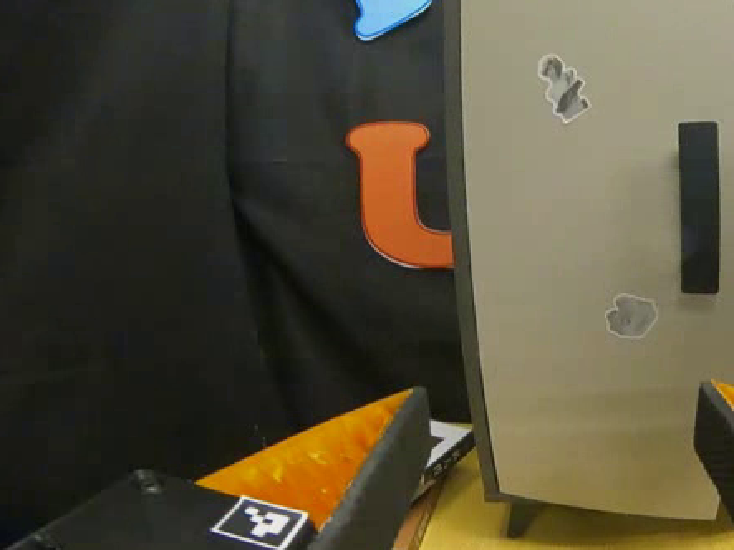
1. Using depth, how far is the cabinet at pixel <678, 143> from point <690, 534> (centimeters)? Just the number.
54.1
2. Point <138, 241> and point <388, 464>: distance (centimeters)? Just the number.
80.8
3. Is the cabinet at pixel <678, 143> less than 60 cm away from where the picture was taken? Answer yes or no.
yes
4. Find the difference in distance from the camera, point <350, 237> versus point <690, 534>. Answer in centimeters. Just the number.
51.2
5. is point <718, 43> nearer to camera compared to point <284, 458>
Answer yes or no.
no
6. Camera distance of point <391, 413> (centimeters)? Just the number.
14.3
7. quick q: point <388, 464> under 7.8 cm from the cam? Answer yes or no.
no
8. How far is point <284, 458> to point <391, 413> (centimeters)? Just the number.
3.6
